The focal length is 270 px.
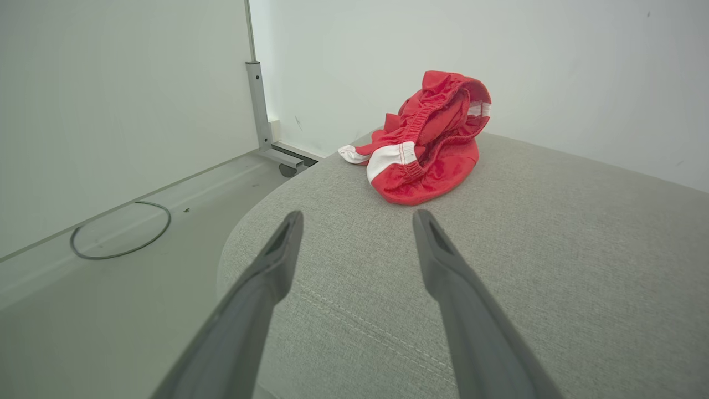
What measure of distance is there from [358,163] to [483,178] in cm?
16.8

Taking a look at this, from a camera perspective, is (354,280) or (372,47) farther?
(372,47)

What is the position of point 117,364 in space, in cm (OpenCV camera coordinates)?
(-45.3, 29.2, 48.6)

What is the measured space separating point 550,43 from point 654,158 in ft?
1.073

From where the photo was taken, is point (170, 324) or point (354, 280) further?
point (170, 324)

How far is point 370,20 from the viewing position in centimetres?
69.7

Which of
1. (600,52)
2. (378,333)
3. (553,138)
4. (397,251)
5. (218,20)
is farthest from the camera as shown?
(218,20)

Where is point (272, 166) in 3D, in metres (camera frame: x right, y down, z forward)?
(-0.340, -0.184, 1.100)

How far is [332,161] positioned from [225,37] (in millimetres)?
644

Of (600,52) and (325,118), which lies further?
(325,118)

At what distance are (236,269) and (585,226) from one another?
1.204 feet

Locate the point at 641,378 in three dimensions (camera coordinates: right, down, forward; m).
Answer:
(0.196, 0.115, 0.171)

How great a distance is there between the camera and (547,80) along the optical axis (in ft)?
1.873

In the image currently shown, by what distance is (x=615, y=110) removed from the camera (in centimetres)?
53.3

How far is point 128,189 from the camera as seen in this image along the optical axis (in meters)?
0.709

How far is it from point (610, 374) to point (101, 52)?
3.134ft

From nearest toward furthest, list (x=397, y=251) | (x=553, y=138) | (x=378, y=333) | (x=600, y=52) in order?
1. (x=378, y=333)
2. (x=397, y=251)
3. (x=600, y=52)
4. (x=553, y=138)

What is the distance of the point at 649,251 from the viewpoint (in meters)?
0.247

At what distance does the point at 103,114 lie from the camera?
1.985 feet

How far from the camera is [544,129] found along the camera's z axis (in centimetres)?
61.5

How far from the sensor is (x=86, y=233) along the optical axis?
28.79 inches

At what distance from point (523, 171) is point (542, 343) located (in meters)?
0.247

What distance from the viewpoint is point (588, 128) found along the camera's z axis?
22.47 inches
